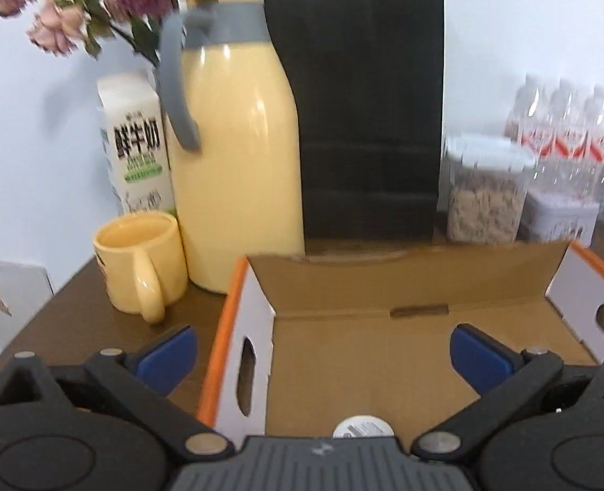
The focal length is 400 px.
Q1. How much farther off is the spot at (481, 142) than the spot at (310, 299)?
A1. 122 mm

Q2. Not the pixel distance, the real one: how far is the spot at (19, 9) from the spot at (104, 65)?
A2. 207 mm

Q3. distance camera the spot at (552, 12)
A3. 436 mm

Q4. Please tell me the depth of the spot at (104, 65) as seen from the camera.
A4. 575 mm

